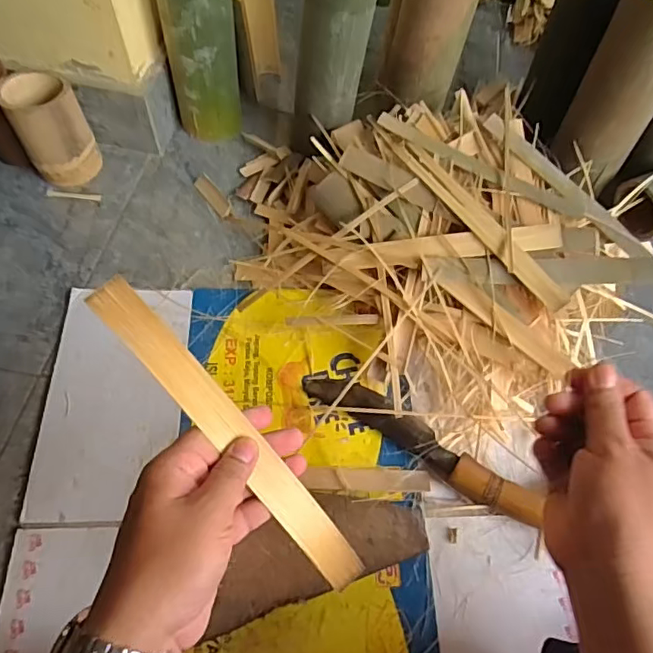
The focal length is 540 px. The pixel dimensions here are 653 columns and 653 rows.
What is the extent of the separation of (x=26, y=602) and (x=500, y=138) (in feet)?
2.347

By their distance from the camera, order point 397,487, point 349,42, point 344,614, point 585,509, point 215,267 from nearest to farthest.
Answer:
point 585,509 < point 344,614 < point 397,487 < point 349,42 < point 215,267

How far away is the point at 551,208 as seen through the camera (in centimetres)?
67.1

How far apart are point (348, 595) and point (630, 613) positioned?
28.8 centimetres

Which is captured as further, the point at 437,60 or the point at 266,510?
the point at 437,60

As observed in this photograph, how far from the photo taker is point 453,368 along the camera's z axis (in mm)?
612

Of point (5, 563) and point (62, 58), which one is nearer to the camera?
point (5, 563)

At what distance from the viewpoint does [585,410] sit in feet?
1.160

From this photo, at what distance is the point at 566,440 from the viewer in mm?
383

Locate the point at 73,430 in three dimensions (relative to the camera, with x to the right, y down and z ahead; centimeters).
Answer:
(-26.9, 11.1, 58.0)

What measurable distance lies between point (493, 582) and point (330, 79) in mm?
601

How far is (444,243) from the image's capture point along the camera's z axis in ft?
2.043

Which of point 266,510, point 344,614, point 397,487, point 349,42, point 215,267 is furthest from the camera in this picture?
point 215,267

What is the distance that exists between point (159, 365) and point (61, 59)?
1.888 feet

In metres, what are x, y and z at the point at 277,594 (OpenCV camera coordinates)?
(-0.044, 0.244, 0.490)

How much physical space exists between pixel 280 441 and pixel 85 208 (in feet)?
1.724

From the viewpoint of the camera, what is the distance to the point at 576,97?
2.366ft

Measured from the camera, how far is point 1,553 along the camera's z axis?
52.2 centimetres

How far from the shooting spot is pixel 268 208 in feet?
2.439

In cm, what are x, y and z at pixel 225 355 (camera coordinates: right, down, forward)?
(-11.7, 3.4, 63.4)

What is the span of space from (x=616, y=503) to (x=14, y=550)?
1.713 ft

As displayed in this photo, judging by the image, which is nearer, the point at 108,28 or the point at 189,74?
the point at 108,28

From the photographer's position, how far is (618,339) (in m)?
0.693
